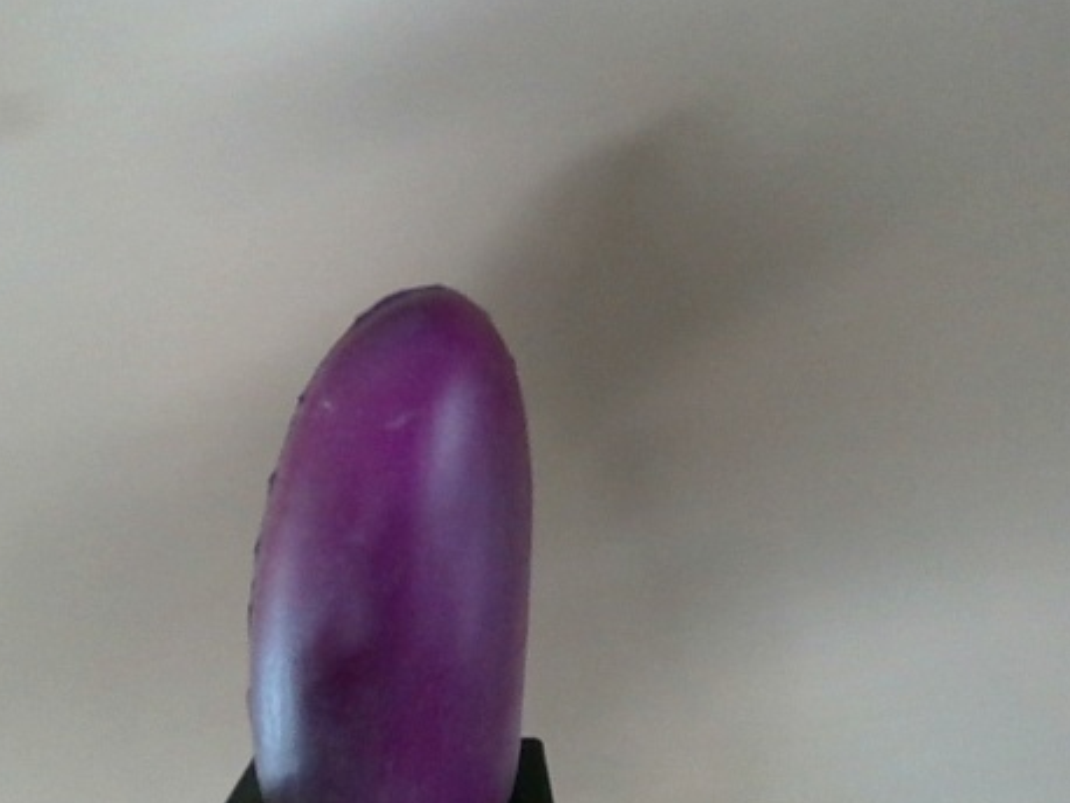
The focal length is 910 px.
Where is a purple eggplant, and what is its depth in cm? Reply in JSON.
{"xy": [393, 549], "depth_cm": 11.1}
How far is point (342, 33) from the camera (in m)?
0.238
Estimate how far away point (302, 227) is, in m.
0.265
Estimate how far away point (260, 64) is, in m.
0.243
